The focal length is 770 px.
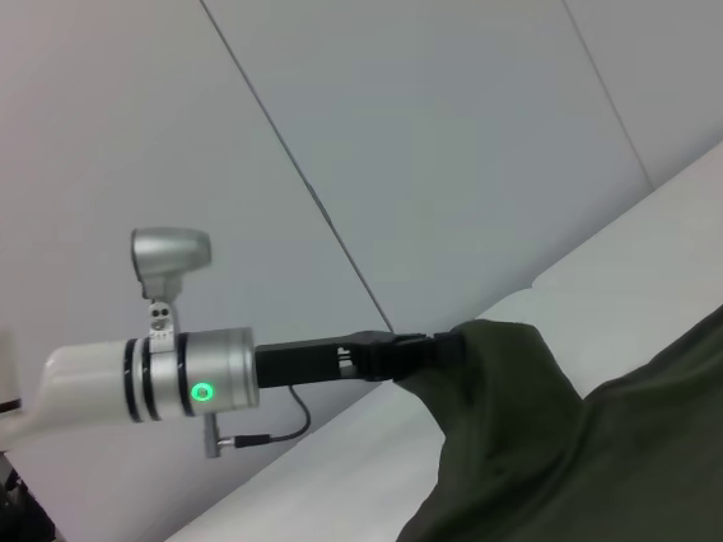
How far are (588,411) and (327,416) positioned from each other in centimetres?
38.6

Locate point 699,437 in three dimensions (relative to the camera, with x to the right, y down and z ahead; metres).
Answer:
(0.195, 0.096, 0.451)

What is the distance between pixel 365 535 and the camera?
564mm

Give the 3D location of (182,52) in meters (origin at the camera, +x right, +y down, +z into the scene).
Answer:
(-0.178, -0.217, 0.770)

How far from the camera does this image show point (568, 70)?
927 millimetres

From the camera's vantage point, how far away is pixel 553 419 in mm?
516

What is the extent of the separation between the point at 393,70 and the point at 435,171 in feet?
0.397

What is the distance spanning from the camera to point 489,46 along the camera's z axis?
0.888 meters

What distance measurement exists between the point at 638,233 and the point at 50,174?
606 millimetres

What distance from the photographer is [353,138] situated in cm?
84.0

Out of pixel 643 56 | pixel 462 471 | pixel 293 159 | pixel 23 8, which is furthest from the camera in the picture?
pixel 643 56

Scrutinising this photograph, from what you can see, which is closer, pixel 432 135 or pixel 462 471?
pixel 462 471

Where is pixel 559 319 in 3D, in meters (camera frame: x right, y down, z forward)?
(0.189, 0.047, 0.739)

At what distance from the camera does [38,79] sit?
0.726 metres

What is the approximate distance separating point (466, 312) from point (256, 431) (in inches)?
10.86

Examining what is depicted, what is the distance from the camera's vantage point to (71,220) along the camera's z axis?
748 mm

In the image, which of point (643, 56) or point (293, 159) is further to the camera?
point (643, 56)

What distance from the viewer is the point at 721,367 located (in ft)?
1.683

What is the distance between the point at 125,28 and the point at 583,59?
52.9 cm

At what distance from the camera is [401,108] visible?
85.7cm

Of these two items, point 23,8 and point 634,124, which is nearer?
point 23,8

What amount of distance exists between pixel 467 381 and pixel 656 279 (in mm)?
266

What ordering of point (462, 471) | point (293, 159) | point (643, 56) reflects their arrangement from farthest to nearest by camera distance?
point (643, 56), point (293, 159), point (462, 471)
